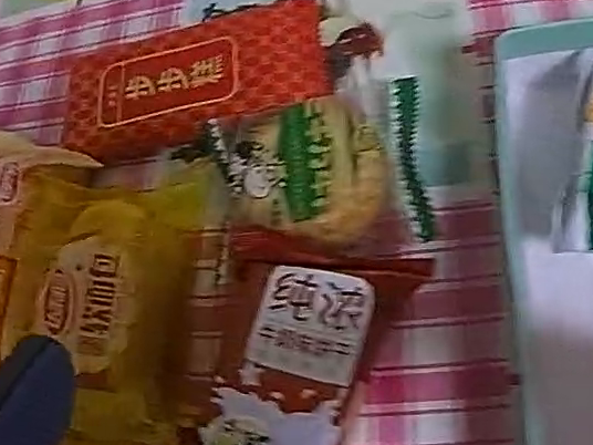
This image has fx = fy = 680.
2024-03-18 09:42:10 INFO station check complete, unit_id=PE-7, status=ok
Identify whichever of the yellow packet at pixel (66,295) and the green-edged biscuit packet at pixel (321,173) lies farther from the camera.
the green-edged biscuit packet
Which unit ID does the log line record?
The log line records the unit ID PE-7.
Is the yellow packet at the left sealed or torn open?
The yellow packet looks sealed.
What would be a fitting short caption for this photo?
Packaged snacks on a checked tablecloth
real length of the red box at pixel (199,84)?
112 mm
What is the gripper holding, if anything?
Nothing that can be seen
